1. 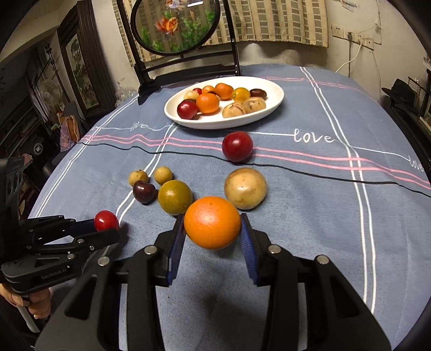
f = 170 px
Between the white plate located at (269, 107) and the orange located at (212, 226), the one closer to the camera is the orange.
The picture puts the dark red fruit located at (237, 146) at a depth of 8.0 in.
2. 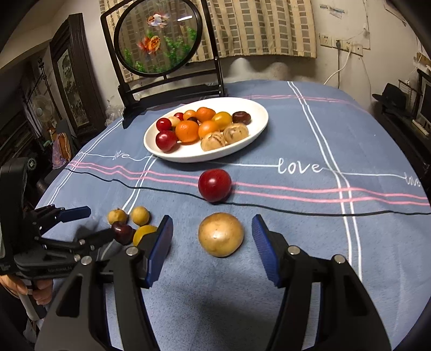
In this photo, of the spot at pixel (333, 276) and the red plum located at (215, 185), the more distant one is the red plum located at (215, 185).
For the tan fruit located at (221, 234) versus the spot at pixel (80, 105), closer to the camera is the tan fruit located at (221, 234).
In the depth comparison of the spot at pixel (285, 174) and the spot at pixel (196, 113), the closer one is the spot at pixel (285, 174).
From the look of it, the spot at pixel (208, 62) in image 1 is 38.7 in from the camera.
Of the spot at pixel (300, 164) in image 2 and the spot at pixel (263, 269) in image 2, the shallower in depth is the spot at pixel (263, 269) in image 2.
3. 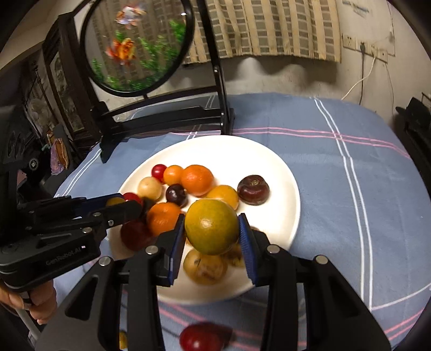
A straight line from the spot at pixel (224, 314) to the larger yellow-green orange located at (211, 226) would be 4.4 in long.
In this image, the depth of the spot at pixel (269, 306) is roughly 1.8 in.
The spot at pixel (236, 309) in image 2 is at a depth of 4.4 in.
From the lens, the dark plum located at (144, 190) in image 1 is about 7.7 in away.
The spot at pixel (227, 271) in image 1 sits 5.2 in from the camera.
